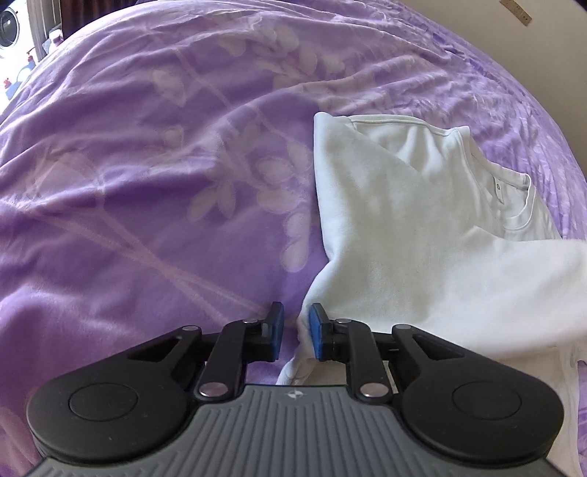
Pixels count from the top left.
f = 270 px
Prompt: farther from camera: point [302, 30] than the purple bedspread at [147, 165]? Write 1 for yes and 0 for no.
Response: 1

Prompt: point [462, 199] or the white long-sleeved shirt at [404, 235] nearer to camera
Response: the white long-sleeved shirt at [404, 235]

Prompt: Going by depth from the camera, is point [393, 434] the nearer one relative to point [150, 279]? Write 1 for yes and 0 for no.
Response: 1

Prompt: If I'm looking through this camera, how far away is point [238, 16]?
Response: around 21.9 centimeters

